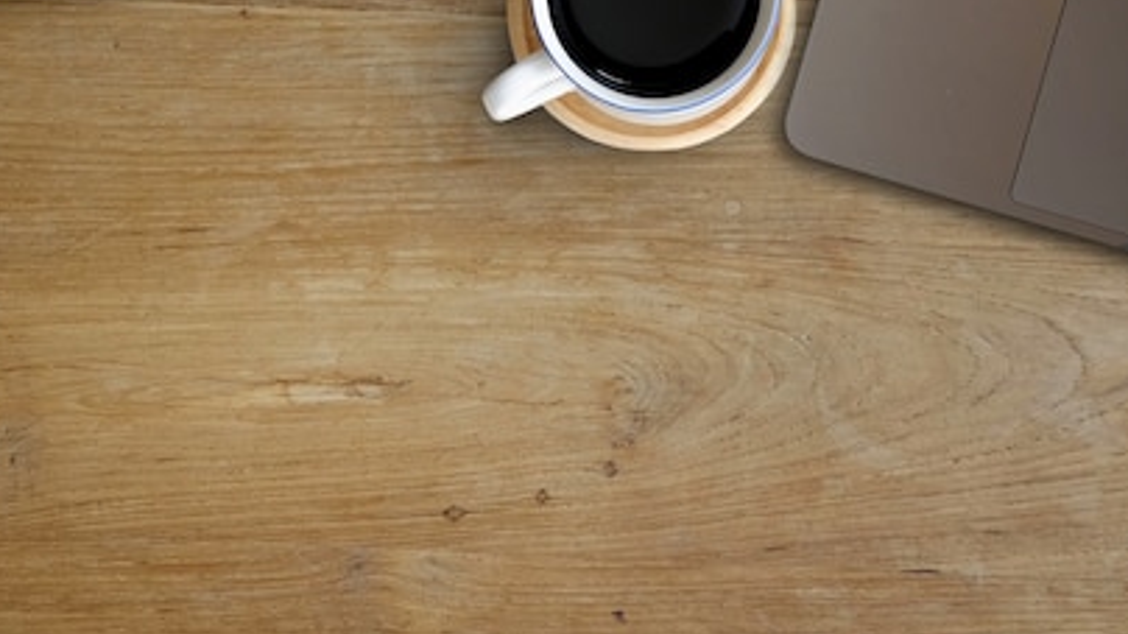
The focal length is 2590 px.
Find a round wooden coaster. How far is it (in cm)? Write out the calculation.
Pixel: (649, 132)
Edge pixels: (512, 54), (769, 93)
Apparent size = √((769 − 512)² + (93 − 54)²) = 260 px
Real size ≈ 8.7 cm
Depth = focal length × real size / apparent size = 2590 × 8.7 / 260 = 86.7 cm
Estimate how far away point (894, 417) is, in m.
0.893
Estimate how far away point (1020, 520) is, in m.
0.893
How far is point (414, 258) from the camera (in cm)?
89.3
